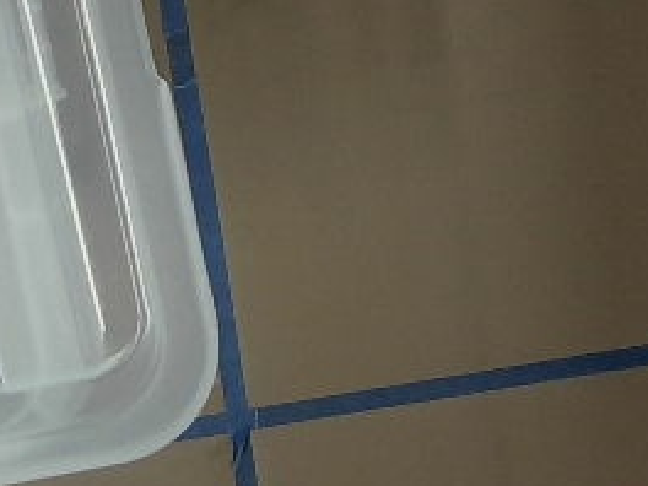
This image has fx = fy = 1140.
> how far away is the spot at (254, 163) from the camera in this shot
approx. 0.495 meters
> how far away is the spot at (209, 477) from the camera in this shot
approx. 0.538 meters
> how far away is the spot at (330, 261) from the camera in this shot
approx. 0.514 meters
